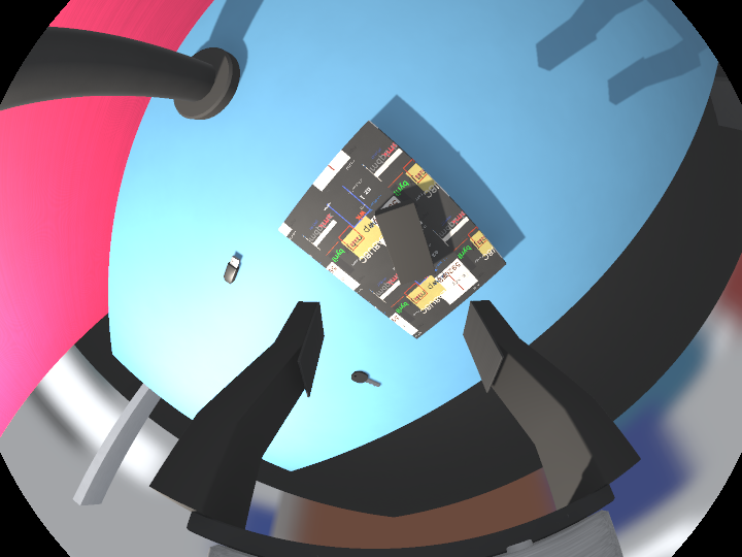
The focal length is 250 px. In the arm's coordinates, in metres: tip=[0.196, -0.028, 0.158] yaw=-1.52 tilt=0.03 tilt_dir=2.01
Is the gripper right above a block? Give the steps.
Block: at (405, 241)
Spot straight below the gripper: (389, 239)
Error right in the picture ≈ 0.015 m
Error up in the picture ≈ -0.002 m
Picture right, in the arm's axes = (cos(yaw), sin(yaw)) = (cos(-1.52), sin(-1.52)) = (0.051, -0.999)
Picture up, in the arm's axes = (-sin(yaw), cos(yaw)) = (0.999, 0.051)
Move = error right · picture right + error up · picture up = 0.015 · (0.051, -0.999) + (-0.002) · (0.999, 0.051) = (-0.001, -0.015) m
Target = tip + move = (0.196, -0.028) + (-0.001, -0.015) = (0.195, -0.043) m
Length of the move = √((-0.001)² + (-0.015)²) = 0.015 m
Lined up (within 0.02 m)? 0.015 < 0.02, so yes
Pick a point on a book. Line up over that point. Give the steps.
Book: at (360, 244)
Spot straight below the gripper: (389, 239)
Error right in the picture ≈ -0.028 m
Error up in the picture ≈ -0.013 m
Picture right, in the arm's axes = (cos(yaw), sin(yaw)) = (cos(-1.52), sin(-1.52)) = (0.051, -0.999)
Picture up, in the arm's axes = (-sin(yaw), cos(yaw)) = (0.999, 0.051)
Move = error right · picture right + error up · picture up = -0.028 · (0.051, -0.999) + (-0.013) · (0.999, 0.051) = (-0.014, 0.027) m
Target = tip + move = (0.196, -0.028) + (-0.014, 0.027) = (0.182, -0.001) m
Length of the move = √((-0.014)² + 0.027²) = 0.030 m
Lined up already (within 0.02 m)? 0.030 ≥ 0.02, so no
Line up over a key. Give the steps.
Key: at (363, 379)
Spot straight below the gripper: (389, 239)
Error right in the picture ≈ -0.033 m
Error up in the picture ≈ -0.240 m
Picture right, in the arm's axes = (cos(yaw), sin(yaw)) = (cos(-1.52), sin(-1.52)) = (0.051, -0.999)
Picture up, in the arm's axes = (-sin(yaw), cos(yaw)) = (0.999, 0.051)
Move = error right · picture right + error up · picture up = -0.033 · (0.051, -0.999) + (-0.240) · (0.999, 0.051) = (-0.241, 0.021) m
Target = tip + move = (0.196, -0.028) + (-0.241, 0.021) = (-0.045, -0.007) m
Length of the move = √((-0.241)² + 0.021²) = 0.242 m
Lined up already (within 0.02 m)? 0.242 ≥ 0.02, so no
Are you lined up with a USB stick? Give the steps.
USB stick: at (232, 269)
Spot straight below the gripper: (389, 239)
Error right in the picture ≈ -0.196 m
Error up in the picture ≈ -0.049 m
Picture right, in the arm's axes = (cos(yaw), sin(yaw)) = (cos(-1.52), sin(-1.52)) = (0.051, -0.999)
Picture up, in the arm's axes = (-sin(yaw), cos(yaw)) = (0.999, 0.051)
Move = error right · picture right + error up · picture up = -0.196 · (0.051, -0.999) + (-0.049) · (0.999, 0.051) = (-0.059, 0.193) m
Target = tip + move = (0.196, -0.028) + (-0.059, 0.193) = (0.137, 0.165) m
Length of the move = √((-0.059)² + 0.193²) = 0.202 m
Lined up (within 0.02 m)? 0.202 ≥ 0.02, so no
